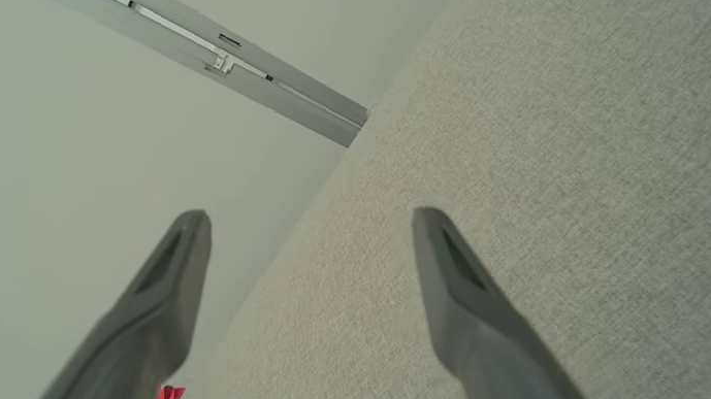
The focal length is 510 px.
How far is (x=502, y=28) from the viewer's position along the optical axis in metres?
0.335

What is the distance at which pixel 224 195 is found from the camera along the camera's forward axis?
0.848 metres

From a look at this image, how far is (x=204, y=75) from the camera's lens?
0.741 m

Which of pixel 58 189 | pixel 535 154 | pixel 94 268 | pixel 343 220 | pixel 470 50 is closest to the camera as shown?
pixel 535 154

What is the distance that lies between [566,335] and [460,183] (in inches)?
4.44

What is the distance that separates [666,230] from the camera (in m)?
0.193

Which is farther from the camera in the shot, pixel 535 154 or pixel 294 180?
pixel 294 180

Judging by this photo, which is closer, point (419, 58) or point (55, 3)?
point (419, 58)

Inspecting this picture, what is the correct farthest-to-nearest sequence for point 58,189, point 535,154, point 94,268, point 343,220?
point 94,268 → point 58,189 → point 343,220 → point 535,154

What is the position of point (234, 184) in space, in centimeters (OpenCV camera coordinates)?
(-20.3, -2.6, 84.1)

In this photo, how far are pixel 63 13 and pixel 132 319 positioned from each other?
0.747 metres

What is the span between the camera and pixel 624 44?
0.243 metres

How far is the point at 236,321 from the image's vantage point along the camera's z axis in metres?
0.564

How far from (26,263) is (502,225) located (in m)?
0.884

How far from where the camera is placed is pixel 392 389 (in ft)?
0.897

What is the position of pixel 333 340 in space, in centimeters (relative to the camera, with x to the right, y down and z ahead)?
(-1.5, 9.3, 33.9)

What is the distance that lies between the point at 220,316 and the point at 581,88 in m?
0.859

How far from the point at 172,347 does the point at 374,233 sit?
0.911ft

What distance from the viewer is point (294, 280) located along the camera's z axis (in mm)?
445

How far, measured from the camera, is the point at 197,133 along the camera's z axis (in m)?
0.784

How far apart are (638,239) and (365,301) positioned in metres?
0.169

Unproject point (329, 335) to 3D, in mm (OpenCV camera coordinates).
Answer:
(-18, 92, 346)

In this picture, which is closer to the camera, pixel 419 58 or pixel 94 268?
pixel 419 58
